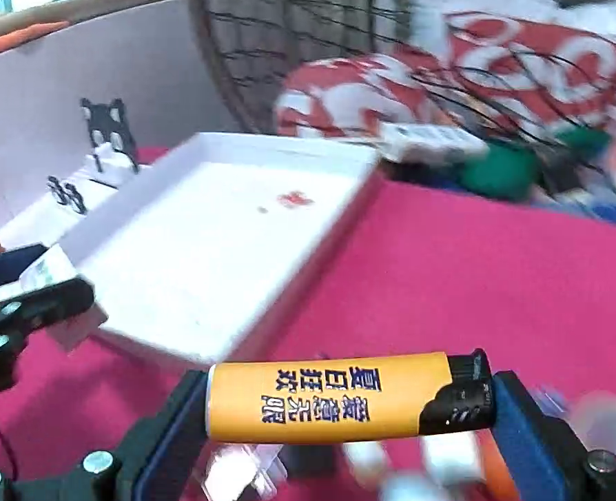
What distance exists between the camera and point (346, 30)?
0.744m

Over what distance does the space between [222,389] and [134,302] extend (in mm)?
275

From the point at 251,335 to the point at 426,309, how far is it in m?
0.130

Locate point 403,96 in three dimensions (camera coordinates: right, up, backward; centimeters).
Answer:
(13.4, 22.4, -57.5)

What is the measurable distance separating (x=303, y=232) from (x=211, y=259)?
0.291ft

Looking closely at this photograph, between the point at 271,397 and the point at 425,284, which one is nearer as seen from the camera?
the point at 271,397

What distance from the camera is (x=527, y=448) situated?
7.5 cm

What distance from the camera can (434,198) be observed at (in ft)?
1.386

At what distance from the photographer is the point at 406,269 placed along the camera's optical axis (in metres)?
0.343

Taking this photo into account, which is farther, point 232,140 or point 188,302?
point 232,140

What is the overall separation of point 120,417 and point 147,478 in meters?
0.227

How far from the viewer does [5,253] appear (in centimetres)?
19.6

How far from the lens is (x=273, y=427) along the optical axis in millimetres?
102

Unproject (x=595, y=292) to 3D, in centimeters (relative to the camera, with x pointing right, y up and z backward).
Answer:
(23.0, -3.3, -28.4)

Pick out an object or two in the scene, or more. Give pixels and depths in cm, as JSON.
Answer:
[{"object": "open white box", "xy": [223, 236], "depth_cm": 41.0}]

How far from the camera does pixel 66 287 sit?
178mm

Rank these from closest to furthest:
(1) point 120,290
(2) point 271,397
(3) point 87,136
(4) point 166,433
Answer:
(4) point 166,433 → (2) point 271,397 → (1) point 120,290 → (3) point 87,136

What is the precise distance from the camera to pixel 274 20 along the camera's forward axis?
2.102 ft
